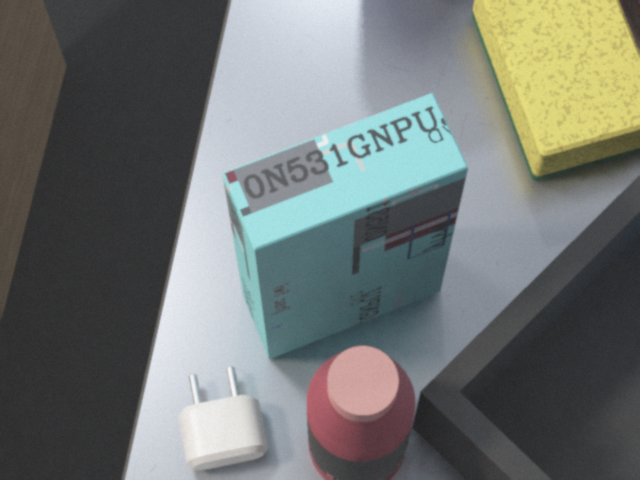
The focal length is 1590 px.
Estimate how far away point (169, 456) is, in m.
0.79
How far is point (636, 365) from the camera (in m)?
0.80
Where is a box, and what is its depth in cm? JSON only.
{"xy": [346, 223], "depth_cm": 65.7}
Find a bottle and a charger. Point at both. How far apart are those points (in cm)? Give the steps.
Bottle: pixel (359, 415), depth ≈ 66.6 cm
Charger: pixel (222, 428), depth ≈ 77.0 cm
Difference across the image ≈ 6.6 cm
Depth difference = 77.0 − 66.6 = 10.4 cm
Straight-line distance = √(difference across the image² + depth difference²) = √(6.6² + 10.4²) = 12.3 cm
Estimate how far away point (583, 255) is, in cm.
74.3
